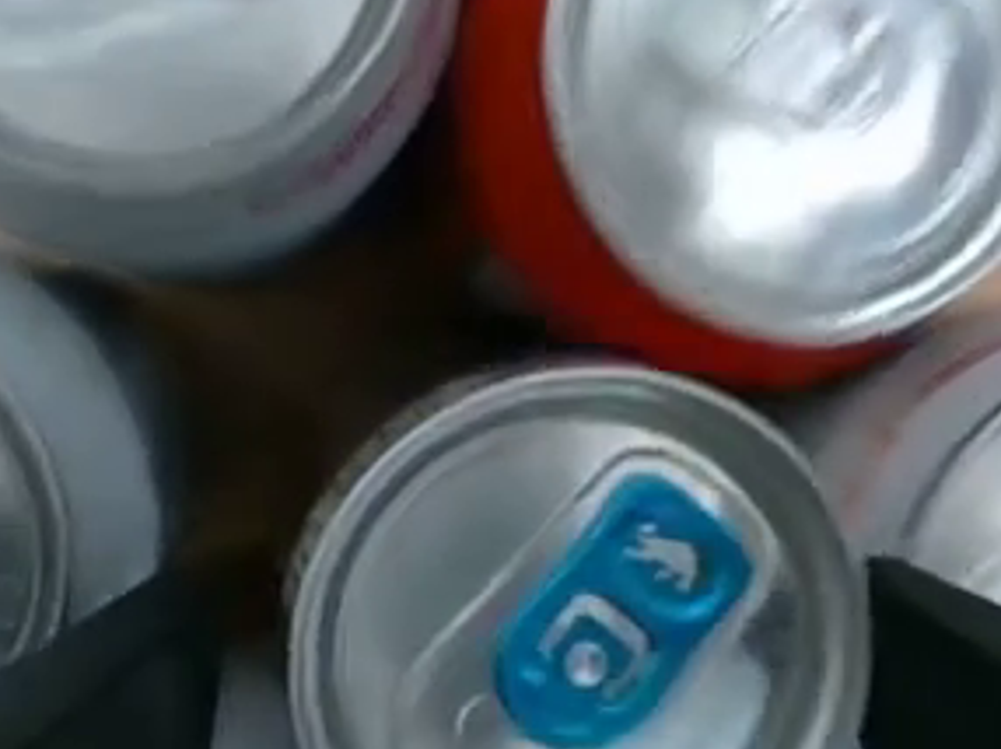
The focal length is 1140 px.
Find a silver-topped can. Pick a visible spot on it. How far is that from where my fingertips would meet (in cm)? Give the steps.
Where the fingertips would meet: pixel (536, 636), depth ≈ 10.9 cm
Silver-topped can: pixel (586, 628), depth ≈ 9.5 cm
Ahead = object depth − fingertip depth = 9.5 − 10.9 = -1.4 cm
Right of the fingertips ≈ 0.3 cm
Down from the fingertips ≈ -0.3 cm
Distance = √(ahead² + right² + down²) = √((-1.4)² + 0.3² + (-0.3)²) = 1.5 cm
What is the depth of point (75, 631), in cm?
8.8
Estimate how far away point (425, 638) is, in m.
0.094
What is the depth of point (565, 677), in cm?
9.5
